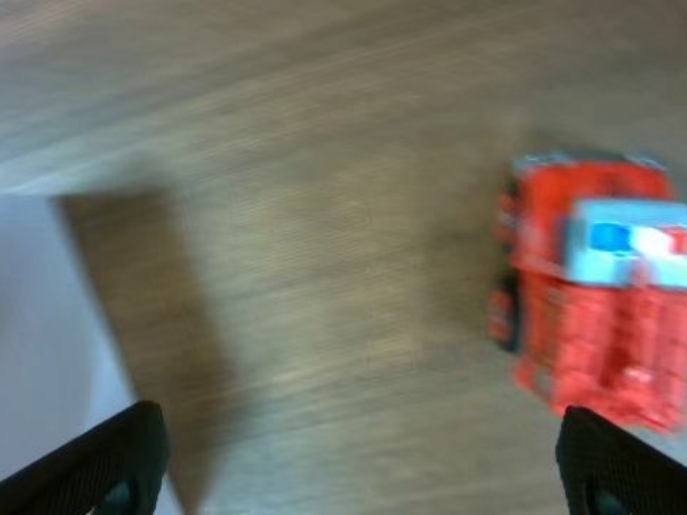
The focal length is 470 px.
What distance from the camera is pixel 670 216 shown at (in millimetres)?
143

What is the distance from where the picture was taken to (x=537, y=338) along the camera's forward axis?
0.171 meters

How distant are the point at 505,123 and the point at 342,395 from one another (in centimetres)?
15.3

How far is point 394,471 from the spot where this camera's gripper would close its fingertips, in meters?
0.159

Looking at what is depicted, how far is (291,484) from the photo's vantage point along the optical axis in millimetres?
239

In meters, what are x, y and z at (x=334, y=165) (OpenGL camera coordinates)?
(-0.004, 0.044, -0.222)

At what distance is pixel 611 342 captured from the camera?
15.1 centimetres

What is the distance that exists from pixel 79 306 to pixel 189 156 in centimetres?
8.9

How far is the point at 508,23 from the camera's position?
0.208 metres

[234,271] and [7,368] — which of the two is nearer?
[7,368]

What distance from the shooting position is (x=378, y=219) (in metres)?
0.222

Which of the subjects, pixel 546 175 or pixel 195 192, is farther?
pixel 195 192

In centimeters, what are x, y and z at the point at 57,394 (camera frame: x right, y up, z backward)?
(-11.7, -5.6, -19.4)

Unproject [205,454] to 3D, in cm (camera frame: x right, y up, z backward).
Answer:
(-7.1, -10.2, -24.2)

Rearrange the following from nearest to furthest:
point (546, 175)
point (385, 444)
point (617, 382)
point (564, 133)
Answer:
1. point (617, 382)
2. point (546, 175)
3. point (564, 133)
4. point (385, 444)

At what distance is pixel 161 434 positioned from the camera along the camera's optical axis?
3.78 inches

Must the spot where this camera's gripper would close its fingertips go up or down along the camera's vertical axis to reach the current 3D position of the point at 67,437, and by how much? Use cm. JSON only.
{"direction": "down", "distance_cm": 3.8}

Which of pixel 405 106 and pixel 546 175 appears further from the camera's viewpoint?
pixel 405 106

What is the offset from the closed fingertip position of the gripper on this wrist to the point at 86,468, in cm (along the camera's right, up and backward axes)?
(-4.2, 0.3, 2.5)

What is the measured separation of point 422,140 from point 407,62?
0.121ft

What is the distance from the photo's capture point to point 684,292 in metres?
0.147

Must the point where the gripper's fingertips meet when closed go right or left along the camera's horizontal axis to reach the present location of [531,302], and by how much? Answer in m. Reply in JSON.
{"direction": "right", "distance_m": 0.069}

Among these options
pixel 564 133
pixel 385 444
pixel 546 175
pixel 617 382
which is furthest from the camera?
pixel 385 444

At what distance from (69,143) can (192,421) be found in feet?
0.500

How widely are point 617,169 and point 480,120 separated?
6.7 cm

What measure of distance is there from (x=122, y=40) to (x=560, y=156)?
0.707ft

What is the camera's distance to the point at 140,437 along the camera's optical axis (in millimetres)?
86
